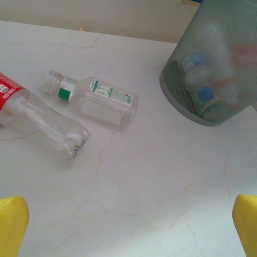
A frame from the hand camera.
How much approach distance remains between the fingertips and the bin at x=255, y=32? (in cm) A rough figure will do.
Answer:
29
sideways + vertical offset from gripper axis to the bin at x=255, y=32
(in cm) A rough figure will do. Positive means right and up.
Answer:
[20, 7]
